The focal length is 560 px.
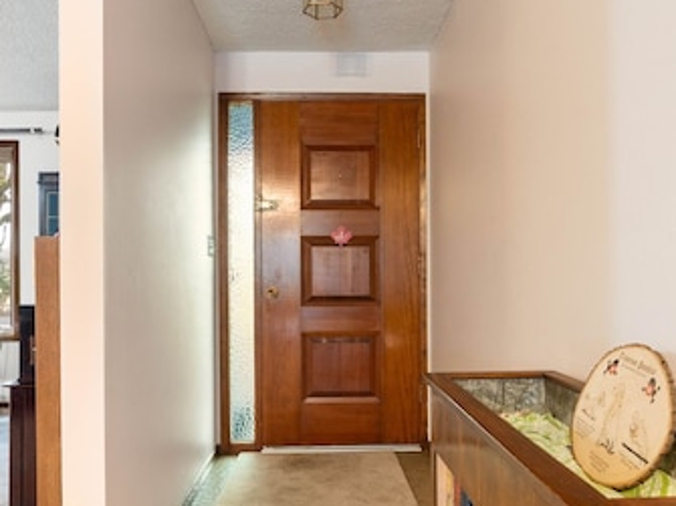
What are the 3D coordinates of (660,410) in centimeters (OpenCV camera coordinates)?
(46, 23, 80)

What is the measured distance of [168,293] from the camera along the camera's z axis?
209cm

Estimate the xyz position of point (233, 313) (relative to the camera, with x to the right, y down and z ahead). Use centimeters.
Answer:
(-59, 35, 311)

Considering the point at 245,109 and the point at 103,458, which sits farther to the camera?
the point at 245,109

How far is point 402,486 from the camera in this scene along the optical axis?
254cm

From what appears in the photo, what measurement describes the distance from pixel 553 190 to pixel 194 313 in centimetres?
170

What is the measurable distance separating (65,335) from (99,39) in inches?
30.8

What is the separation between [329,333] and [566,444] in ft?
7.19

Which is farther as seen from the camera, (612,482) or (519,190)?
(519,190)

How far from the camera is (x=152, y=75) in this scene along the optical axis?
1.91 m

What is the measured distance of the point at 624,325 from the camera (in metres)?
1.09

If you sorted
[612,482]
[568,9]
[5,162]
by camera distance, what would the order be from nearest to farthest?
[612,482] < [568,9] < [5,162]

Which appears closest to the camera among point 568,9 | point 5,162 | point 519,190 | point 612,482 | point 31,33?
point 612,482

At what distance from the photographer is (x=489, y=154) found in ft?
6.46

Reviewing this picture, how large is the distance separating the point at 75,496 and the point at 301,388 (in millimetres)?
1760

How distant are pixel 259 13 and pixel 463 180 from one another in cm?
127

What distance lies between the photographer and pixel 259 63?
125 inches

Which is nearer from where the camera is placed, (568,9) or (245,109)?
(568,9)

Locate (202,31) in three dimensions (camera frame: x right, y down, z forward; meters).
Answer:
(-0.67, -1.09, 2.81)

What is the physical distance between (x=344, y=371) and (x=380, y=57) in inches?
70.7

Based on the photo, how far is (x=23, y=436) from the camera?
185 cm

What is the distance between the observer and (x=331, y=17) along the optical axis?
2.71 metres

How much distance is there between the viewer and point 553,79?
1412mm
